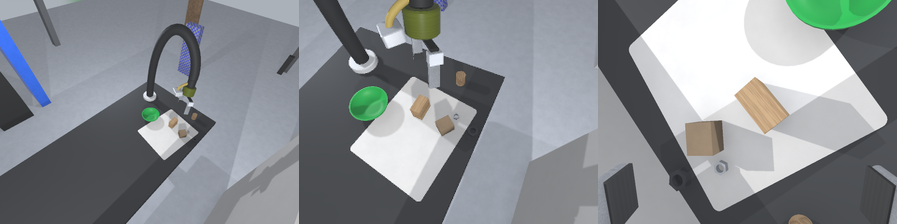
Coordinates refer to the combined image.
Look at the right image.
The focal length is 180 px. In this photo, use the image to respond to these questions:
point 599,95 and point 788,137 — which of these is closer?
point 788,137

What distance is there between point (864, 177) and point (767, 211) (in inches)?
4.70

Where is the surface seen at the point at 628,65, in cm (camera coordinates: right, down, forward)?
(-18.5, -7.2, 28.5)

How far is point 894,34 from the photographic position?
189 millimetres

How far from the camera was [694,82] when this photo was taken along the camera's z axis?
0.831ft

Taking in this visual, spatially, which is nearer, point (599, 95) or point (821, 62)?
point (821, 62)

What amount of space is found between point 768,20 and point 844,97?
12.8 centimetres

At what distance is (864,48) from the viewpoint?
19.7 centimetres

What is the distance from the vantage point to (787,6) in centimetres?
21.8

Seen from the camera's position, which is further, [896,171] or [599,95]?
[599,95]

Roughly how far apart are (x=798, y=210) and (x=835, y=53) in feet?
0.617

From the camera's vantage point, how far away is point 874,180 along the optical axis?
0.079 m

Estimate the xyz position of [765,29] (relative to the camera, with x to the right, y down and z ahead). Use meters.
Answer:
(0.022, -0.102, 0.226)

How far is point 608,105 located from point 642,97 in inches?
22.30

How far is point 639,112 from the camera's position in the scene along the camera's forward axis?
0.920 feet

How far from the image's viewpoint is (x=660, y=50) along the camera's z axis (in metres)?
0.268

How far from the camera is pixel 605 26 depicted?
29.6 centimetres
